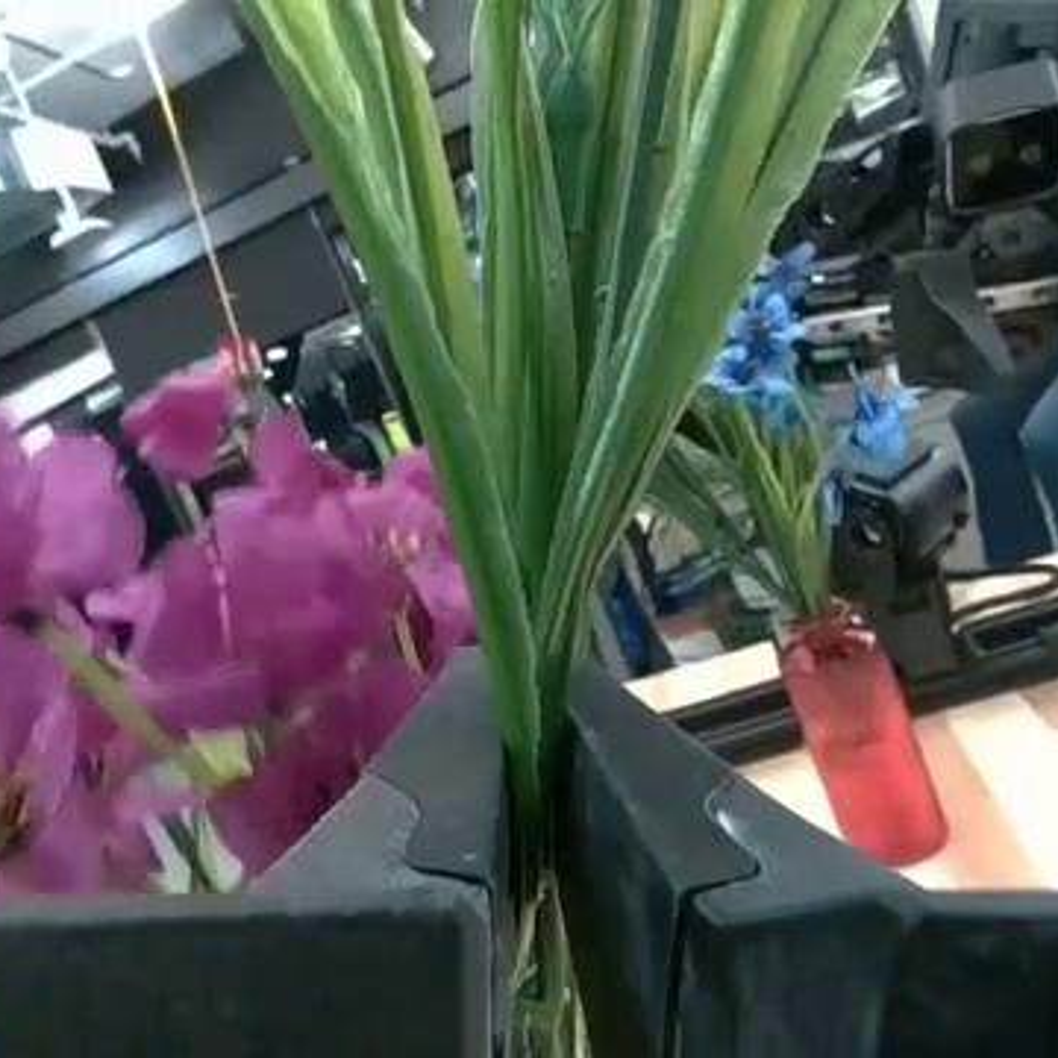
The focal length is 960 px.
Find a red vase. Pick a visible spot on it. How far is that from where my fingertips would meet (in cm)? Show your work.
Where the fingertips would meet: at (526, 705), depth ≈ 11.0 cm
Red vase: at (836, 671), depth ≈ 46.4 cm
Ahead = object depth − fingertip depth = 46.4 − 11.0 = 35.4 cm
Right of the fingertips ≈ 18.4 cm
Down from the fingertips ≈ 4.6 cm
Distance = √(ahead² + right² + down²) = √(35.4² + 18.4² + 4.6²) = 40.2 cm
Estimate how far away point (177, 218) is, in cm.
451.4
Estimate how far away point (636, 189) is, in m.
0.092
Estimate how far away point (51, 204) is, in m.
4.481
